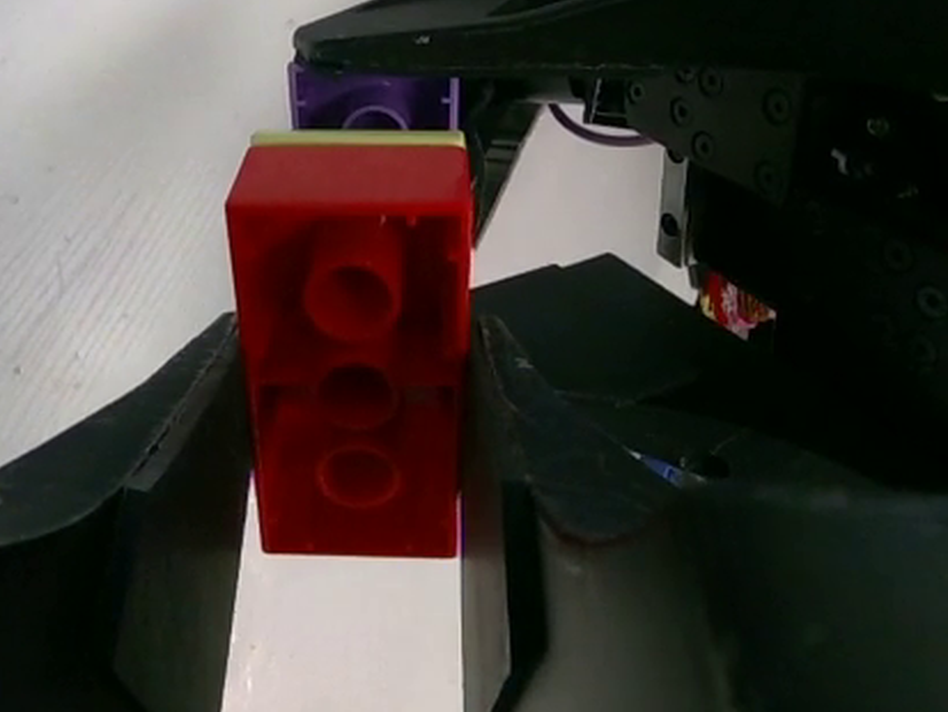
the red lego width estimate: 3.1cm
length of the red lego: 6.6cm
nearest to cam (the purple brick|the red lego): the red lego
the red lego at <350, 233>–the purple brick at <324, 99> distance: 6.1cm
